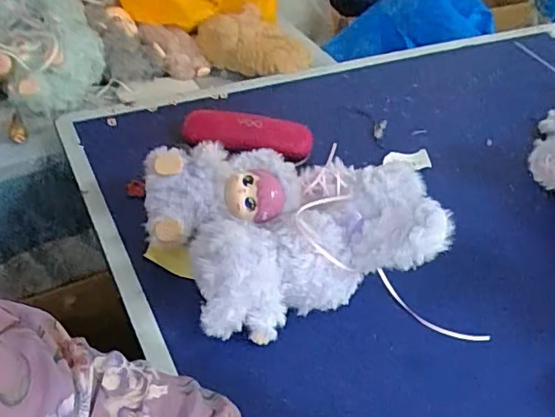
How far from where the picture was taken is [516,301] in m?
0.536

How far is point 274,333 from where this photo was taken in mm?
459

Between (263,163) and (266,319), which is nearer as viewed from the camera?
(266,319)

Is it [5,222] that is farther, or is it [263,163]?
[5,222]

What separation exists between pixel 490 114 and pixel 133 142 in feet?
1.645

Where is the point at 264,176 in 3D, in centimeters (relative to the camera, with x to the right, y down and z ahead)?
(-1.2, -3.1, 52.5)

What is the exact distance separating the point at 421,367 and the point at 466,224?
0.201m

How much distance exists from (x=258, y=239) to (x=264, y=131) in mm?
188

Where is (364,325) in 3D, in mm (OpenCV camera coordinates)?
(79, 105, 489)

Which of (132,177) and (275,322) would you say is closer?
(275,322)

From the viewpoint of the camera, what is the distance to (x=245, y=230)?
463 mm

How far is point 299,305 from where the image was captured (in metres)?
0.471

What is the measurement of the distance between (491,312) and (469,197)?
17.3 centimetres

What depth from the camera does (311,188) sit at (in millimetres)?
552

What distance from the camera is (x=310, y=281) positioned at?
457 mm

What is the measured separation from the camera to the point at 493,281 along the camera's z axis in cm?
55.5

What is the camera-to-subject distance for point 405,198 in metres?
0.485

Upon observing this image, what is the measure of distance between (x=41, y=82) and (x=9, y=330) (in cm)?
42.3

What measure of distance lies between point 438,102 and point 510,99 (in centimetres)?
12.5

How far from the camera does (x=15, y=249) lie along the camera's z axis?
2.306ft

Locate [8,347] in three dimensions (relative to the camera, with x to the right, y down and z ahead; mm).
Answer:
(-157, 81, 316)

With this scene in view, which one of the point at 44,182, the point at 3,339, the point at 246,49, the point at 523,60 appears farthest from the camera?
the point at 523,60

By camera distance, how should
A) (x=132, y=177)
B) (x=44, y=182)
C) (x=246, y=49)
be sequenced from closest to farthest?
(x=132, y=177)
(x=44, y=182)
(x=246, y=49)
